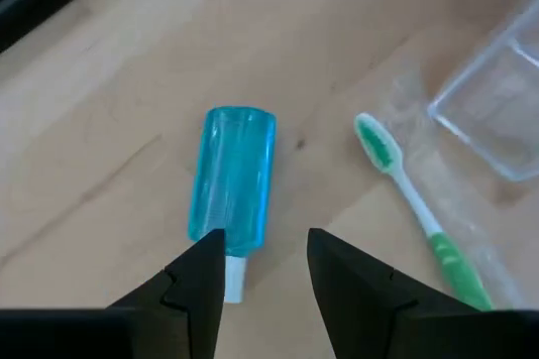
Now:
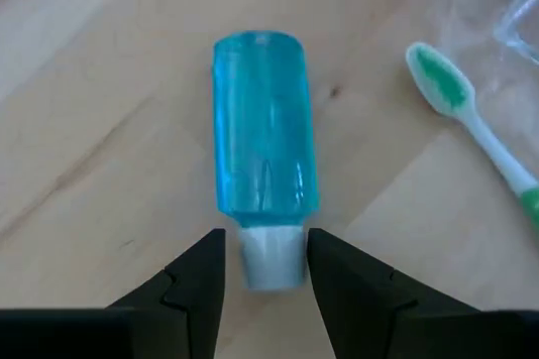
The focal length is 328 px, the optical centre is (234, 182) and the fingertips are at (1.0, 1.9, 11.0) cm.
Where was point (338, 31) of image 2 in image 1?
[307, 96]
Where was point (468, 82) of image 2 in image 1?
[398, 147]
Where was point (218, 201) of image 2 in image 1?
[191, 229]
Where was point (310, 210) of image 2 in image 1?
[254, 246]
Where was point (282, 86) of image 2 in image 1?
[251, 152]
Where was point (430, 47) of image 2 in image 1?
[371, 119]
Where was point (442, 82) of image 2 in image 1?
[376, 147]
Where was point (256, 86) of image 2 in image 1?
[233, 150]
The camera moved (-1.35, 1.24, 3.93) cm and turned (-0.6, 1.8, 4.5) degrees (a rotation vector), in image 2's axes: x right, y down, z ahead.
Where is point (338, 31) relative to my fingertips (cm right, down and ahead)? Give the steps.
Same point in image 1: (307, 96)
Lens distortion: small
Without the rotation = (307, 96) rotated by (0.6, -1.8, -4.5) degrees = (289, 88)
Parallax in y = 88 - 31 = 57 px
Pixels from centre = 88 - 182 = -94 px
Depth = (focal length * move down - pixels from centre * move ahead) / parallax = (328 * 1.24 - (-94) * 3.93) / 57 = (406.72 - (-369.42)) / 57 = 776.14 / 57 = 13.6 cm
Right of the camera = (x - centre x) * depth / focal length = (338 - 234) * 13.6 / 328 = 4.3 cm
Down from the camera = (y - centre y) * depth / focal length = (31 - 182) * 13.6 / 328 = -6.3 cm
From the fingertips = (right, down, depth) - fingertips = (4.3, -6.3, 13.6) - (1.0, 1.9, 11.0) = (3.3, -8.2, 2.6) cm
Between the fingers? no
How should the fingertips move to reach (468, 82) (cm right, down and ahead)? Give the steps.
Same point in image 1: (398, 147)
Lens distortion: small
Without the rotation = (398, 147) rotated by (0.6, -1.8, -4.5) degrees = (382, 132)
Parallax in x = 382 - 468 = -86 px
Pixels from centre = 382 - 234 = 148 px
Depth = (focal length * move right - pixels from centre * move ahead) / parallax = (328 * (-1.35) - 148 * 3.93) / (-86) = (-442.8 - 581.64) / (-86) = -1024.44 / (-86) = 11.9 cm
Right of the camera = (x - centre x) * depth / focal length = (468 - 234) * 11.9 / 328 = 8.5 cm
Down from the camera = (y - centre y) * depth / focal length = (82 - 182) * 11.9 / 328 = -3.6 cm
From the fingertips = (right, down, depth) - fingertips = (8.5, -3.6, 11.9) - (1.0, 1.9, 11.0) = (7.5, -5.5, 0.9) cm
Between the fingers? no
